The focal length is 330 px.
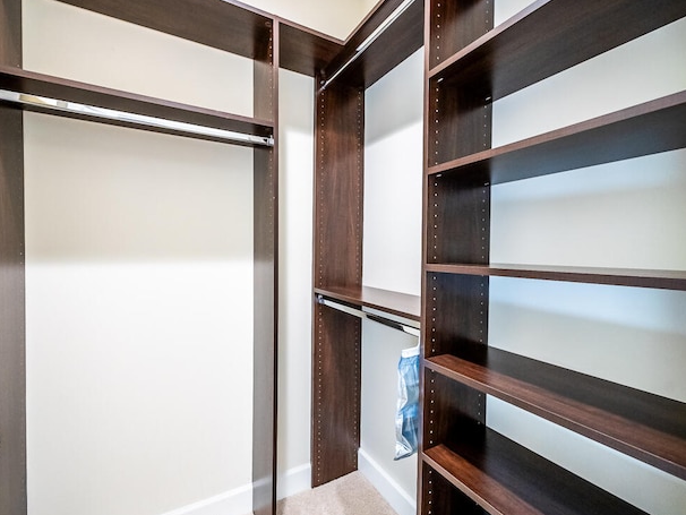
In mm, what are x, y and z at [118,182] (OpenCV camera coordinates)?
(-983, -326, 1427)

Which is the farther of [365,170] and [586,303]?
[365,170]

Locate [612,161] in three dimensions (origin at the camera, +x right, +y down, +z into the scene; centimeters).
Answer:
(72, -26, 90)

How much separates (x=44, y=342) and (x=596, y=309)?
1966 millimetres

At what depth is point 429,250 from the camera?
1062 mm

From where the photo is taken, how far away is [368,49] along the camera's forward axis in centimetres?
148

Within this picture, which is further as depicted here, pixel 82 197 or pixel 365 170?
pixel 365 170

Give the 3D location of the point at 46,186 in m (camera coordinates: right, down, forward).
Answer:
(-1.18, -0.28, 1.30)

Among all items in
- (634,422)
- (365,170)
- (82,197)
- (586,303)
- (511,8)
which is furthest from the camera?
(365,170)

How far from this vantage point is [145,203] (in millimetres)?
1484

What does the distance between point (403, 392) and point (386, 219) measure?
916mm

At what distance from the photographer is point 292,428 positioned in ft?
6.11

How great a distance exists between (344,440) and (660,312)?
169 cm

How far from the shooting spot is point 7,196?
114cm

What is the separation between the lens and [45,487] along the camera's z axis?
52.0 inches

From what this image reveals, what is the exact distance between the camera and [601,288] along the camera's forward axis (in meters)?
0.93

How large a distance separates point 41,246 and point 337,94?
157 cm

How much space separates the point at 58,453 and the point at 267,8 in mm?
2289

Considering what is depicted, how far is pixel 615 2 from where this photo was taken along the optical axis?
0.75 meters

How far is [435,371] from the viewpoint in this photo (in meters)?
1.05

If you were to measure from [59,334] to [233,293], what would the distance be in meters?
0.71

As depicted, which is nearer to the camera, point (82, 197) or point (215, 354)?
point (82, 197)

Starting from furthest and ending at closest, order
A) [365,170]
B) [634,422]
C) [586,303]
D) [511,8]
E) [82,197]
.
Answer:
1. [365,170]
2. [82,197]
3. [511,8]
4. [586,303]
5. [634,422]
